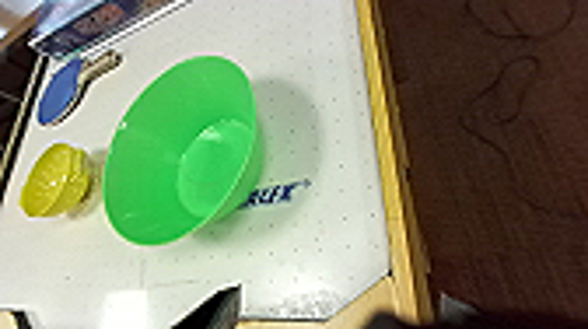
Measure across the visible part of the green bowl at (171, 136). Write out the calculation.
Actual span ≈ 16.7 cm
Endpoints: (148, 90), (212, 218)
Apparent span = √((212 - 148)² + (218 - 90)²) = 143 px
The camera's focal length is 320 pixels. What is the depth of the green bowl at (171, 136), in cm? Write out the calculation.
Distance = focal length · actual span / apparent span = 320 · 16.7 / 143 = 37.4 cm
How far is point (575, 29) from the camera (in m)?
0.93
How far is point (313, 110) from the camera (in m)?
0.33
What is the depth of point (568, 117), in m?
0.86
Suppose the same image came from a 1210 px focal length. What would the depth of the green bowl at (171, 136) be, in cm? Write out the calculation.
Distance = focal length · actual span / apparent span = 1210 · 16.7 / 143 = 141.3 cm
